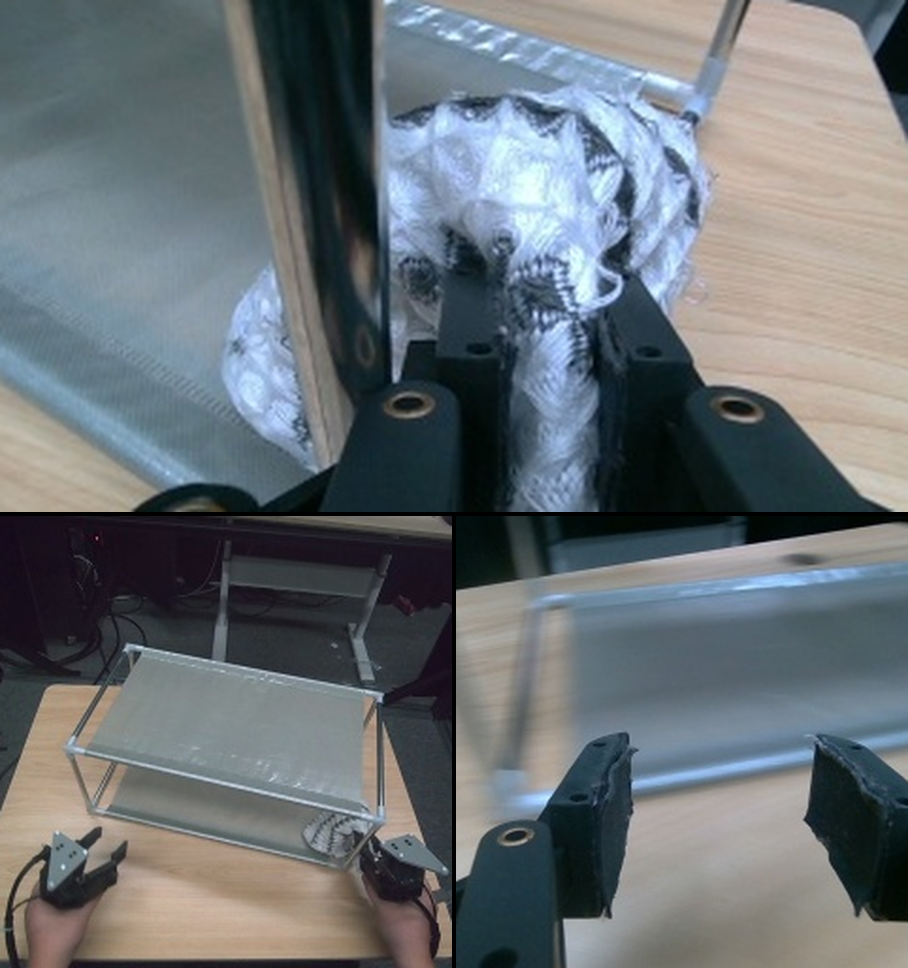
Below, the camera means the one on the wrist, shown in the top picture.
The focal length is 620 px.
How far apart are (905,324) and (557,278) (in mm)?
184

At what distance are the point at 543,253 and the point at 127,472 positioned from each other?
0.407 feet

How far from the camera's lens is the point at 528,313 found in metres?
0.088

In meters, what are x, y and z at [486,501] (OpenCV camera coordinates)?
(0.004, 0.032, 0.079)

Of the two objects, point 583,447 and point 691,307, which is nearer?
point 583,447

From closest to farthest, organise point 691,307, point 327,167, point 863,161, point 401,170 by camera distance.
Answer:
point 327,167, point 401,170, point 691,307, point 863,161

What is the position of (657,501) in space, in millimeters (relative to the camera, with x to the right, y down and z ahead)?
(27, 32, 78)

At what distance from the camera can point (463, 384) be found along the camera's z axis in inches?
3.07

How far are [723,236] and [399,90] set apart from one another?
0.523 feet

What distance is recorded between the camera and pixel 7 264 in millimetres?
203

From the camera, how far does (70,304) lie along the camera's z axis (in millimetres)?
192

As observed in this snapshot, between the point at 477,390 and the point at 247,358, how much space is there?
7.4 centimetres

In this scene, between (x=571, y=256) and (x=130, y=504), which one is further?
(x=130, y=504)

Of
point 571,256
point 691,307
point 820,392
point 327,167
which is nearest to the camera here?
point 327,167

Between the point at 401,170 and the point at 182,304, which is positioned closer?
the point at 401,170

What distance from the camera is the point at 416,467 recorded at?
6.1cm

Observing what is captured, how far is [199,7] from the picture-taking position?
354 millimetres

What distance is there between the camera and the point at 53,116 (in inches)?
10.49

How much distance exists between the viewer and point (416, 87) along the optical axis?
0.302 metres

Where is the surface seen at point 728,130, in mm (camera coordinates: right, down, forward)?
(132, -60, 295)

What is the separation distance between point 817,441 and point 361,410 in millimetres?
155

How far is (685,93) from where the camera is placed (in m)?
0.314

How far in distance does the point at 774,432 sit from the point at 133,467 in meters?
0.149
